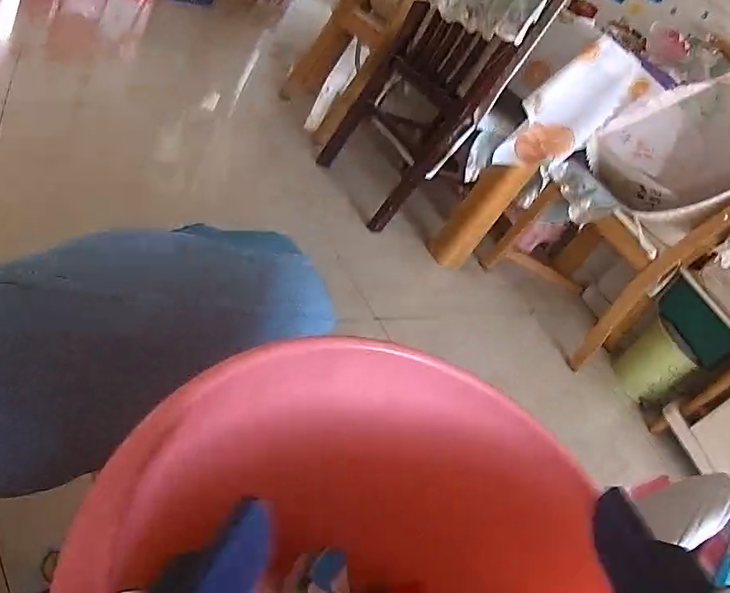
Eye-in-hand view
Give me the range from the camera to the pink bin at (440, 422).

8.4 in

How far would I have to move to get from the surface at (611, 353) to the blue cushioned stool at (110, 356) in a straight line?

67.4 in

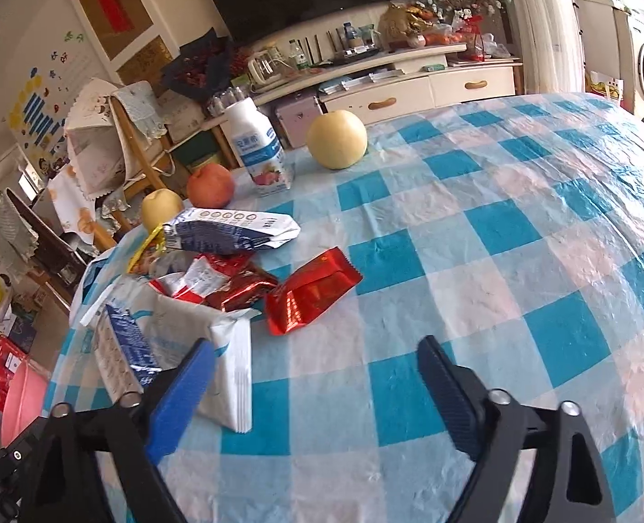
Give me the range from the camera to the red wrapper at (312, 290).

8.1 in

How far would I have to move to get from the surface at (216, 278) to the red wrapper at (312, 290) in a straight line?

4.8 in

